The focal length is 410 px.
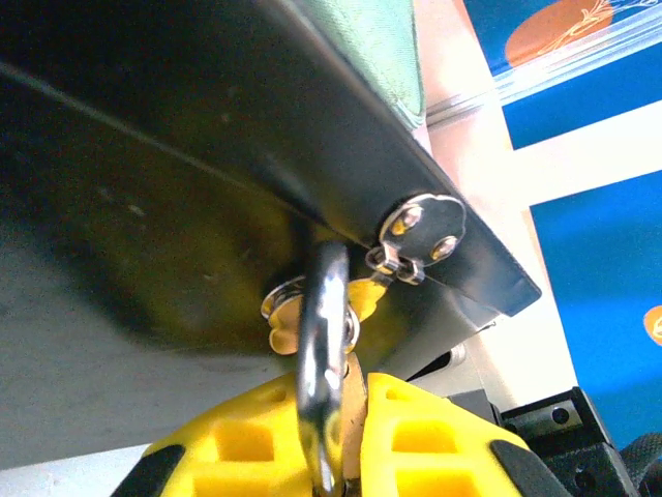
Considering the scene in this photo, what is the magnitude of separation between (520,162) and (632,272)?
0.251 metres

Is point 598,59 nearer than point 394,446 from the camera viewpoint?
No

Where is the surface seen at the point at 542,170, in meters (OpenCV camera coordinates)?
(0.364, -0.134, 0.696)

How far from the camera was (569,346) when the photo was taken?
0.614 metres

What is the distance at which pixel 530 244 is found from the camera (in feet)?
2.219

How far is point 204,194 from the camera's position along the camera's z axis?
0.198 ft

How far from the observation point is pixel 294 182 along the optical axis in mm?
62

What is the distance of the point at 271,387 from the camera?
8.4 cm

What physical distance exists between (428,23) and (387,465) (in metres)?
0.686

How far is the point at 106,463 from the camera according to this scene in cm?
14.7

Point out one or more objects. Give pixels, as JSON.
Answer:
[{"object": "padlock", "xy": [324, 311]}]

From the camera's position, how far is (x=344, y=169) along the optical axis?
2.45 inches

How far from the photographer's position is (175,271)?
0.239 ft

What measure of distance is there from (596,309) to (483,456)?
0.667 meters

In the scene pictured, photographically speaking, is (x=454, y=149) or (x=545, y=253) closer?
(x=545, y=253)

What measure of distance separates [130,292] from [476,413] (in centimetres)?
11.1

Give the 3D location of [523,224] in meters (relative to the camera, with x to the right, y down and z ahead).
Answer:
(0.328, -0.040, 0.690)

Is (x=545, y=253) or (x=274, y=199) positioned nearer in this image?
(x=274, y=199)
